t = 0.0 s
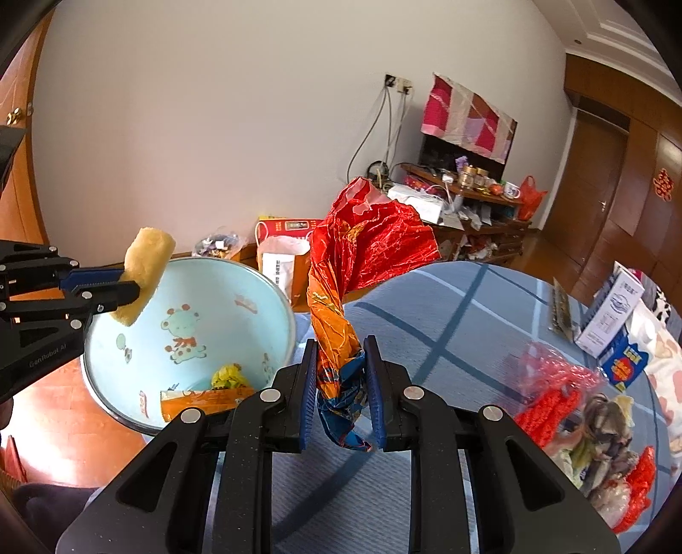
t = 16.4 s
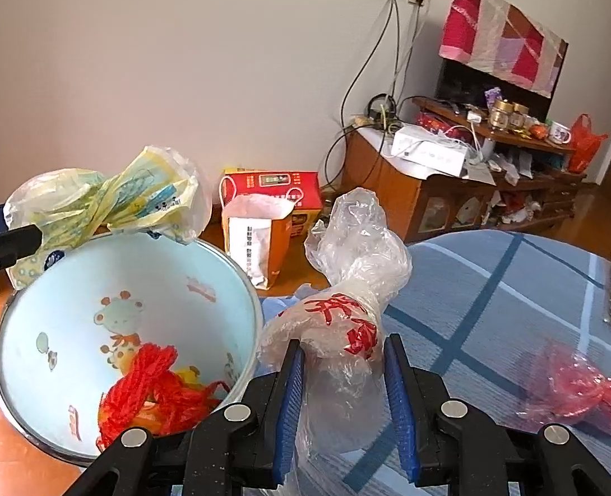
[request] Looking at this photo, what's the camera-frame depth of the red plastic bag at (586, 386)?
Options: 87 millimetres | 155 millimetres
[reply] 155 millimetres
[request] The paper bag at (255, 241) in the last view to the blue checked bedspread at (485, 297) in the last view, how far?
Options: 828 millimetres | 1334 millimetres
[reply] 828 millimetres
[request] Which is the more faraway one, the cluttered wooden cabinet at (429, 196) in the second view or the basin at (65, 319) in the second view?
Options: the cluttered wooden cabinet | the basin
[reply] the cluttered wooden cabinet
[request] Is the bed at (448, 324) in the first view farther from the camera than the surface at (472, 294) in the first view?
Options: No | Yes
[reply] No
